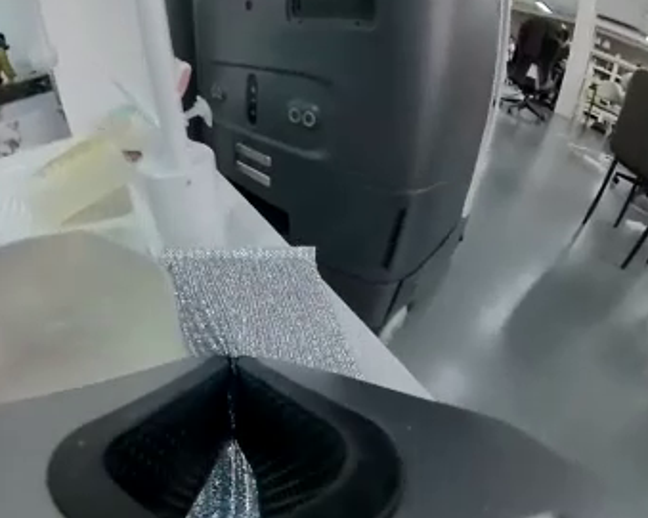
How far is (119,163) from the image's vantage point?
31.2 centimetres

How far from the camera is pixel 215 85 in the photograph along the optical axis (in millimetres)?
478

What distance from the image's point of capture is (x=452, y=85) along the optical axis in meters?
0.35

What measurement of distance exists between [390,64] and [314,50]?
10.5 centimetres

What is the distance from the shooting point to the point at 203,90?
0.51 metres

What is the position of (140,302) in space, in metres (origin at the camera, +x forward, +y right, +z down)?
(0.215, -0.154, 0.043)

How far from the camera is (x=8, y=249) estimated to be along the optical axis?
0.18 m

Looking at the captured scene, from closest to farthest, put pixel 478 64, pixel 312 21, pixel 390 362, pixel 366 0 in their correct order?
pixel 390 362 < pixel 366 0 < pixel 312 21 < pixel 478 64

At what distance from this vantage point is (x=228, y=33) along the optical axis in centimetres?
38.6

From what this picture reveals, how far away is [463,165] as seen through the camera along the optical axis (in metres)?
0.53

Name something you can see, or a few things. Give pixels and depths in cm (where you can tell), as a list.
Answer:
- pan (14, 327): 17.4 cm
- dark bin (350, 23): 28.9 cm
- scrubber (255, 302)

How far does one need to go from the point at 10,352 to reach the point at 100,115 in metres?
0.52

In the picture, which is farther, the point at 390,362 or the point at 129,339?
the point at 129,339

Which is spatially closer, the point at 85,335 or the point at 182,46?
the point at 85,335

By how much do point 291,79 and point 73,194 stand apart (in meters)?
0.36

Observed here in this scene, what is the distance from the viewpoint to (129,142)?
30.1 cm

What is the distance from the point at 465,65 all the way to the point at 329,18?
0.21 metres

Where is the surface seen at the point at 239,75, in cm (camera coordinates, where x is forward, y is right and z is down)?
(42.3, -13.1, -31.9)
